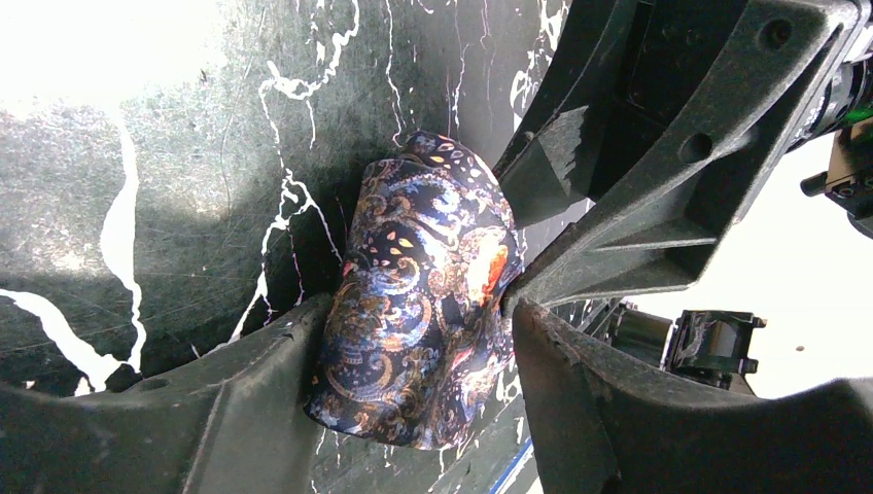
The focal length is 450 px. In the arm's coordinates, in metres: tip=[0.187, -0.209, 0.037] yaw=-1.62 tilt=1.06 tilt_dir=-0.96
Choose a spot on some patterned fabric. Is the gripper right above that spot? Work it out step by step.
Patterned fabric: pixel (416, 345)
Spot straight below the gripper: (421, 304)
Offset right in the image ≈ -0.028 m
Offset up in the image ≈ 0.004 m
Image right, in the arm's axes = (cos(yaw), sin(yaw)) = (cos(-1.62), sin(-1.62)) = (-0.049, -0.999)
Image up, in the arm's axes = (-sin(yaw), cos(yaw)) = (0.999, -0.049)
Move = offset right × image right + offset up × image up = -0.028 × (-0.049, -0.999) + 0.004 × (0.999, -0.049) = (0.005, 0.028) m
Goal = tip + move = (0.187, -0.209) + (0.005, 0.028) = (0.192, -0.181) m
Distance to move = √(0.005² + 0.028²) = 0.028 m
Lined up (within 0.02 m)? 0.028 ≥ 0.02, so no
